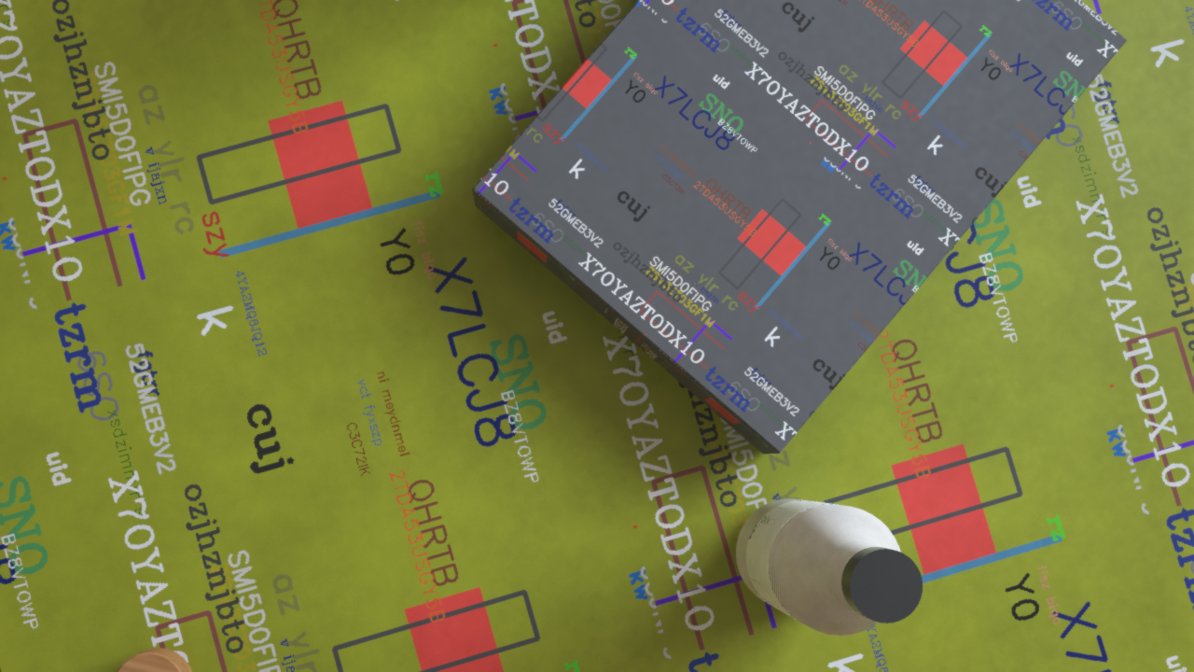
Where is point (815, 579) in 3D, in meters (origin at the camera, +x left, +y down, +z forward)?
(-0.097, 0.108, 0.697)

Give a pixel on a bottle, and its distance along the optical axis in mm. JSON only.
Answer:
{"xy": [826, 566], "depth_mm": 686}

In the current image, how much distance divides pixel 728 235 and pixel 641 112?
0.261 ft

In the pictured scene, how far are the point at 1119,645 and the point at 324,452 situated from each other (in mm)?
454

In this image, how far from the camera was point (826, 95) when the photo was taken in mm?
831

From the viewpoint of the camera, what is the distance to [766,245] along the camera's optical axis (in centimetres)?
82.3

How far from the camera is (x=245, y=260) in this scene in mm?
867

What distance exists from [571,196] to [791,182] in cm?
11.6

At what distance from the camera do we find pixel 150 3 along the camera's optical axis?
87.6cm

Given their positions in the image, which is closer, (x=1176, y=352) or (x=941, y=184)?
(x=941, y=184)

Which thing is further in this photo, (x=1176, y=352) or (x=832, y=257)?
(x=1176, y=352)

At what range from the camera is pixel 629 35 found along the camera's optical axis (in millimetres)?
828

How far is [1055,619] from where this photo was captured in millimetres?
873

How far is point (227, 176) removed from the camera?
87.0 centimetres

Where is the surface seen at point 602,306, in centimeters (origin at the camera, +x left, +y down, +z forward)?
(-0.3, -1.6, 83.9)

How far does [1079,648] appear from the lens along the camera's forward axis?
87.2cm

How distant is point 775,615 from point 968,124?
0.286 m
